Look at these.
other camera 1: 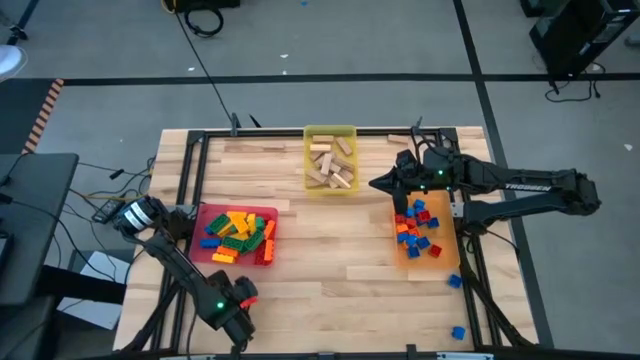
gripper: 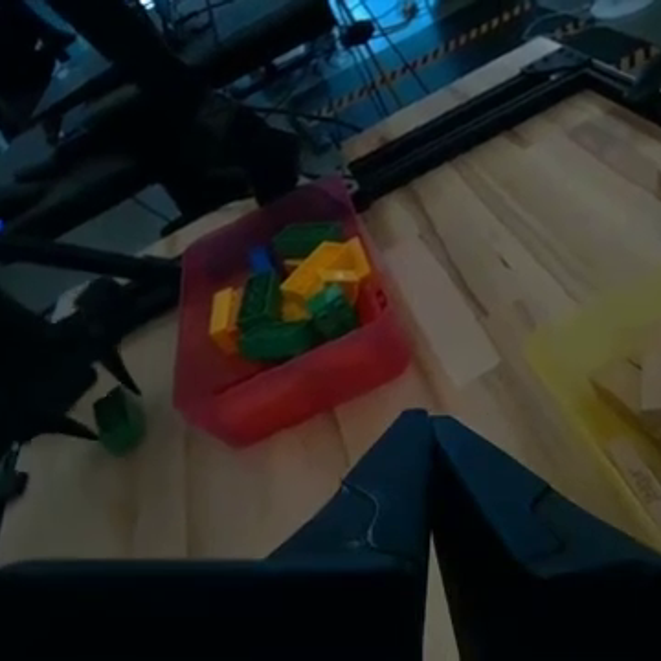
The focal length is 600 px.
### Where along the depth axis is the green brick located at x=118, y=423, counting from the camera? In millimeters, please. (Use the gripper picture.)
539 mm

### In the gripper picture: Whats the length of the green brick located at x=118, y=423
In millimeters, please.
59 mm

